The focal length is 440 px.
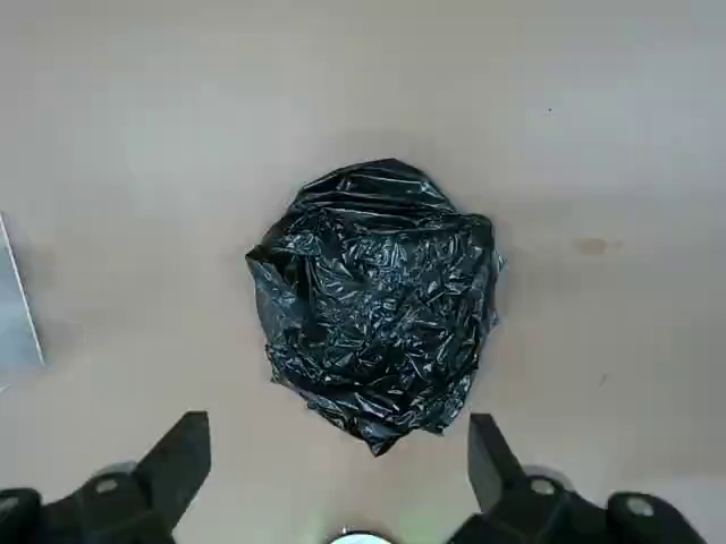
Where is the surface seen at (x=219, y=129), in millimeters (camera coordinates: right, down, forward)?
(-192, -196, 577)

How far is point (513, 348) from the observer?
0.643 m

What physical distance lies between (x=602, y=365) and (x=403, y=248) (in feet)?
1.149

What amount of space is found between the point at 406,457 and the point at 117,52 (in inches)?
27.50

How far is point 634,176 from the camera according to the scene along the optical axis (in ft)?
1.914

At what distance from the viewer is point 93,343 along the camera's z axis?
2.138 feet

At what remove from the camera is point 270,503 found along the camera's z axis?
2.343 ft

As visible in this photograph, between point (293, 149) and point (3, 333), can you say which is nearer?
point (293, 149)

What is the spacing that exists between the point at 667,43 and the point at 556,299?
13.77 inches

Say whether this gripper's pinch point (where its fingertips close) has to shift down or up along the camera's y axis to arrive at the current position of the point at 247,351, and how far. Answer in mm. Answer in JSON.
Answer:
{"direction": "down", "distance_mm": 59}

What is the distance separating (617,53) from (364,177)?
0.354 m

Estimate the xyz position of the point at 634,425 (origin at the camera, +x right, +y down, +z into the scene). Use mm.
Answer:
(415, 227, 671)

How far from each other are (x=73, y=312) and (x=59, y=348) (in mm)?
64

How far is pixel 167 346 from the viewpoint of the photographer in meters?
0.651

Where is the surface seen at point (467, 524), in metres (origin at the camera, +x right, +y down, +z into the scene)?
(0.019, 0.045, 0.080)

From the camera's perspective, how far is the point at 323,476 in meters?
0.700

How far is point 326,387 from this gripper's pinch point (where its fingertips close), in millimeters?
487

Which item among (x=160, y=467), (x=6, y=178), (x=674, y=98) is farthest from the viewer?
(x=6, y=178)

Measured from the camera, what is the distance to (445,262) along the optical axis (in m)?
0.595

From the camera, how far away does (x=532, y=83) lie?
1.831ft

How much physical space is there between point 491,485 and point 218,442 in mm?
665

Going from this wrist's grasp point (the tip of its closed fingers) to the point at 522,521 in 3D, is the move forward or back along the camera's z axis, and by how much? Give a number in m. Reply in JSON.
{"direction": "back", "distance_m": 0.072}

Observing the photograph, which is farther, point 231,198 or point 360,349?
point 360,349

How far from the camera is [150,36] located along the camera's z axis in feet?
1.811

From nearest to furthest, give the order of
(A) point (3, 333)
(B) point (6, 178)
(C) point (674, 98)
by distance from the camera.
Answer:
(C) point (674, 98), (B) point (6, 178), (A) point (3, 333)

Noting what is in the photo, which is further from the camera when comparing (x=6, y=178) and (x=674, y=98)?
(x=6, y=178)

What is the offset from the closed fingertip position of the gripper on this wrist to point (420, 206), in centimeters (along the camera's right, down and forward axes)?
(7.8, -14.1, 40.1)
